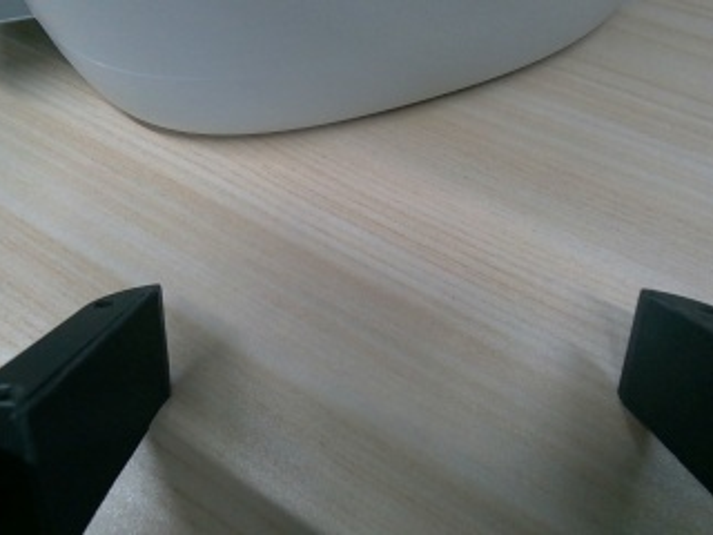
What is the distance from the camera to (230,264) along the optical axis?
11.0 cm

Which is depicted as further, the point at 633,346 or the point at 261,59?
the point at 261,59

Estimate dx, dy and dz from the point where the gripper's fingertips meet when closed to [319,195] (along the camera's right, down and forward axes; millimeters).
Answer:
(-15, -24, 6)

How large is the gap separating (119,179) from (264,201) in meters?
0.04

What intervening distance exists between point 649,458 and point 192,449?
86mm

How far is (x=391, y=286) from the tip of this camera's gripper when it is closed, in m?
0.006

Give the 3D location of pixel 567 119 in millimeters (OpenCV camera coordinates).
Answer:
(57, -40, 132)

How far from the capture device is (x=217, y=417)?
94 mm

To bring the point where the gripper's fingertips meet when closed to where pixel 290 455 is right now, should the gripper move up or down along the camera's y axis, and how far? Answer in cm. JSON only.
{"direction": "down", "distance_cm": 2.9}

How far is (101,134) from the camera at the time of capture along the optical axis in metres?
0.13

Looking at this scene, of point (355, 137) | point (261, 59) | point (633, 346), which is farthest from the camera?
point (355, 137)

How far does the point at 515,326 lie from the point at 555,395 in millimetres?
16

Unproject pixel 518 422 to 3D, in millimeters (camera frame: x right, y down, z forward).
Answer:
(31, 30, 95)

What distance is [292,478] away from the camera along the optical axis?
0.09 meters

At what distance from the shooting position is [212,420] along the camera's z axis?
0.09 meters

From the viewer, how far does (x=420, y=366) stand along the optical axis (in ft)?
0.33

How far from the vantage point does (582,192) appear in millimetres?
120

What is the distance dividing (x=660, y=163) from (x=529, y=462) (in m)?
0.09

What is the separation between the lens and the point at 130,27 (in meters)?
0.10

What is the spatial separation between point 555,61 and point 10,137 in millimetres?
154

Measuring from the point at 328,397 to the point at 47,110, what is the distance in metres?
0.11

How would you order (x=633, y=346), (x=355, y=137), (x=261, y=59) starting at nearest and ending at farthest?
(x=633, y=346)
(x=261, y=59)
(x=355, y=137)

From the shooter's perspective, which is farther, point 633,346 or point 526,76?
point 526,76

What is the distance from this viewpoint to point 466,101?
134mm

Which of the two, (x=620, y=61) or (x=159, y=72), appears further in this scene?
(x=620, y=61)

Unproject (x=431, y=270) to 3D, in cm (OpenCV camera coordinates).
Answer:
(1.7, 0.1, 11.0)

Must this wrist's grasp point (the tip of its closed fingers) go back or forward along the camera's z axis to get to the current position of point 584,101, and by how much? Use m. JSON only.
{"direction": "forward", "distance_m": 0.023}
